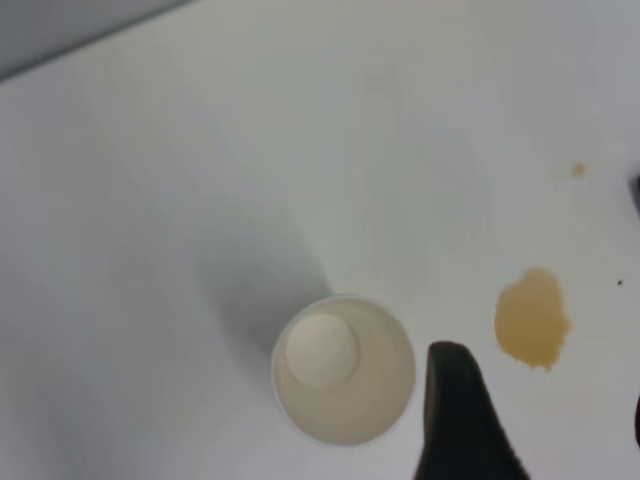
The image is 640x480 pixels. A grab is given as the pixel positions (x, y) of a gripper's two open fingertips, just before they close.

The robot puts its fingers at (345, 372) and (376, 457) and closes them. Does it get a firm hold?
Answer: Yes

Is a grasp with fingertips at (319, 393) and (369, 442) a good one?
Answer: No

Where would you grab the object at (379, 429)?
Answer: [[341, 382], [347, 454]]

